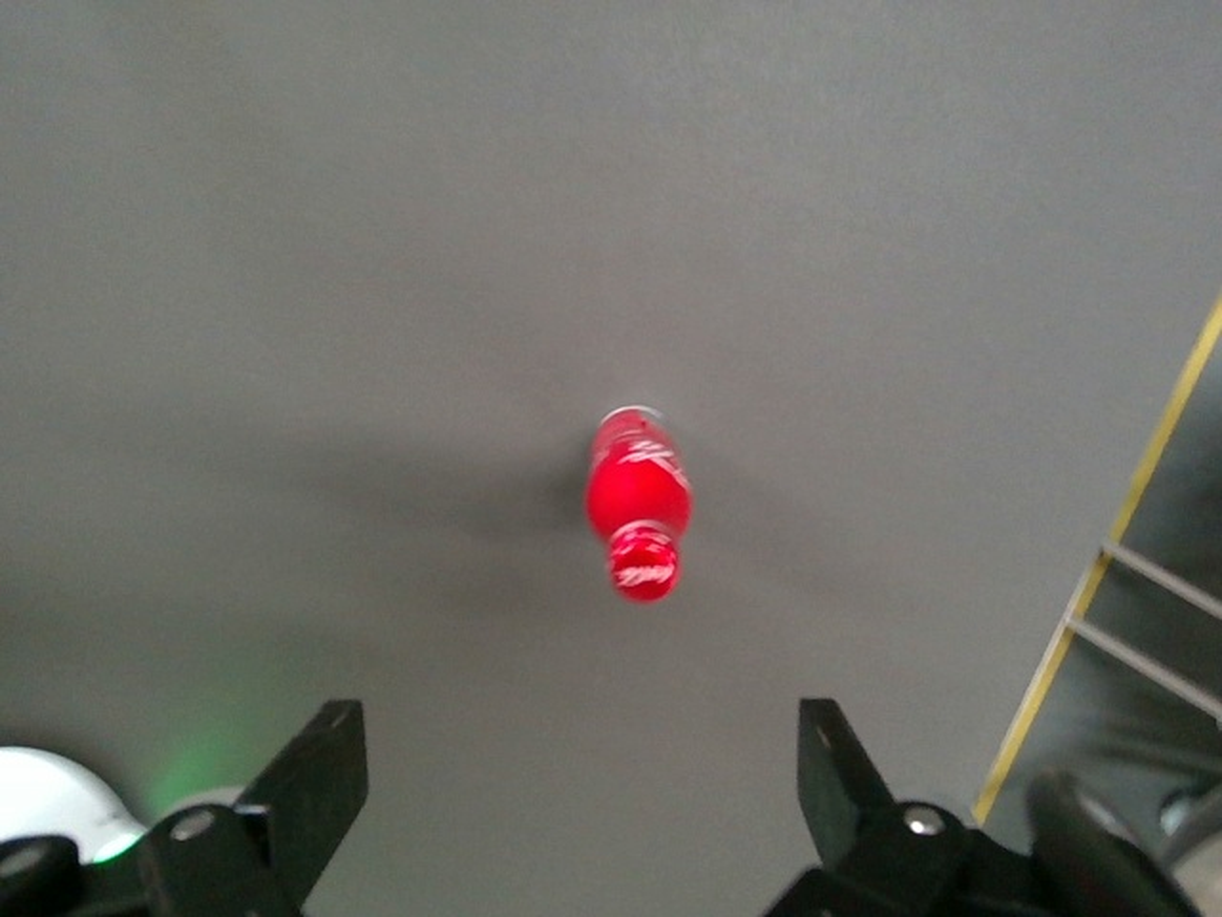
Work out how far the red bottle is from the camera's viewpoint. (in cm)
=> approximately 33.5 centimetres
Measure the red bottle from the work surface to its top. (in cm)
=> approximately 16.0 centimetres
